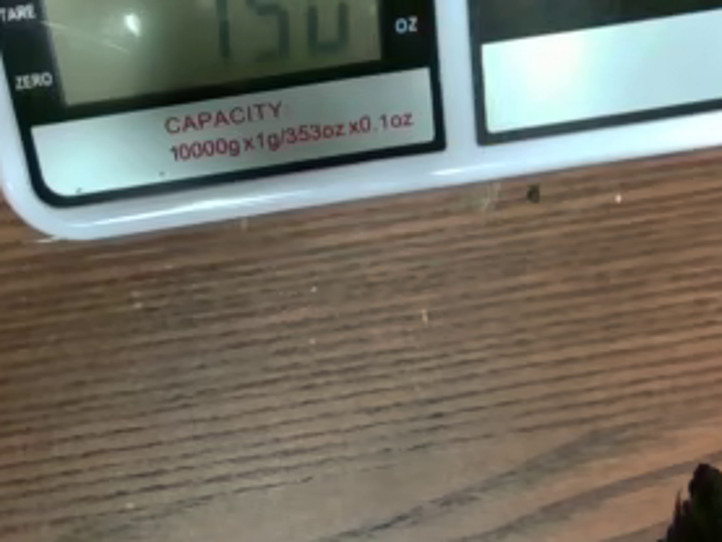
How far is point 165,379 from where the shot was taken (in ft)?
0.53

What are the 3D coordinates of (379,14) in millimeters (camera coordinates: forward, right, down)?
(132, 3, -40)

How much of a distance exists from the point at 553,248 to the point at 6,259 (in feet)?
0.34

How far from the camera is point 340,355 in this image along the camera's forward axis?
16.5 centimetres

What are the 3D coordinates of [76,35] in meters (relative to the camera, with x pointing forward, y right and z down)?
(0.126, -0.044, -0.036)

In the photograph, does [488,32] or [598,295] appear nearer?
[488,32]

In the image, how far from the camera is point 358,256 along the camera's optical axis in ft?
0.53

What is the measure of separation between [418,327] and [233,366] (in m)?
0.04

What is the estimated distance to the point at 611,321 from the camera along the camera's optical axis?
0.17 metres

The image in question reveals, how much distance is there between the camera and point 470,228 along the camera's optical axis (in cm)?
16.2

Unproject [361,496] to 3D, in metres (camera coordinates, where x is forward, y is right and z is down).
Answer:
(0.173, -0.001, 0.045)

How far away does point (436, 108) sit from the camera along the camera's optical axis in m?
0.14

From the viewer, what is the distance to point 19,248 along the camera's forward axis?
0.15 m

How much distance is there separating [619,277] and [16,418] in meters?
0.12

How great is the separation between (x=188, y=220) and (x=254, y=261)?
0.068ft

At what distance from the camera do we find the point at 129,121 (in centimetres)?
13.2

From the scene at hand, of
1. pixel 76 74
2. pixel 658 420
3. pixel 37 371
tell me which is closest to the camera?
pixel 76 74

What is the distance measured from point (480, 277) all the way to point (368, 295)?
22mm

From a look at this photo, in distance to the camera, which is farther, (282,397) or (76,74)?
(282,397)

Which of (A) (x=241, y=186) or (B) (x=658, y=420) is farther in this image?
(B) (x=658, y=420)

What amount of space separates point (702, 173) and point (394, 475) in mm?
83

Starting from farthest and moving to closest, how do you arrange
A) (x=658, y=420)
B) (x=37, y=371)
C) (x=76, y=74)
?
(x=658, y=420) > (x=37, y=371) > (x=76, y=74)

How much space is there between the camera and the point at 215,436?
0.542 ft
